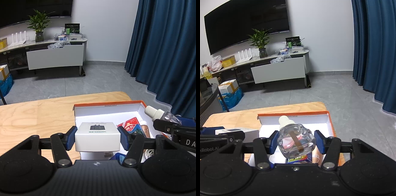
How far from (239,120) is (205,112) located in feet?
1.178

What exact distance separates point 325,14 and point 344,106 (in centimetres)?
124.5

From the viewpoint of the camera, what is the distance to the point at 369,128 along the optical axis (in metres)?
0.746

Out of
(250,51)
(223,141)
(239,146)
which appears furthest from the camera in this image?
(250,51)

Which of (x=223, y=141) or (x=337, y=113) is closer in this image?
(x=223, y=141)

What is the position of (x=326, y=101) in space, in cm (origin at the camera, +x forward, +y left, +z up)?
(113.3, -28.7, -3.3)

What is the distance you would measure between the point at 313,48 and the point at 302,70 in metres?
0.546

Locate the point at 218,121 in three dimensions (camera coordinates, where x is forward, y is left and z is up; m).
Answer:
(0.410, 0.363, -0.100)

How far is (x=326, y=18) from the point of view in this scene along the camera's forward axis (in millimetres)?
1232

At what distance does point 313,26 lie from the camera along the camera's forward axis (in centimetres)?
131.3

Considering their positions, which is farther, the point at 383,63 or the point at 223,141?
the point at 383,63

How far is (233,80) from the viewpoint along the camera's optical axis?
4.302 ft

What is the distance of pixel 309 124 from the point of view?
340mm

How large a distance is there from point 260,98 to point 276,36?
2.966 ft

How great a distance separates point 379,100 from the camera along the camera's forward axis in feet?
3.256

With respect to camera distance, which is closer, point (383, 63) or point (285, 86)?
point (383, 63)

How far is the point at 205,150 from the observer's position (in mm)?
80

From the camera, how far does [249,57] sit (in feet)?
4.854

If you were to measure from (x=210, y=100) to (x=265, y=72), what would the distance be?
755 mm

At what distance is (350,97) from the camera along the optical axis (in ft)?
3.749

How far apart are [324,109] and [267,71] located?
3.175 feet

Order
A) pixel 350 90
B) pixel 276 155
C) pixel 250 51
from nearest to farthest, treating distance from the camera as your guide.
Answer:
pixel 276 155, pixel 350 90, pixel 250 51

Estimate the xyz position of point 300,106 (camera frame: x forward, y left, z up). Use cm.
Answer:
(44.4, -1.2, -3.3)
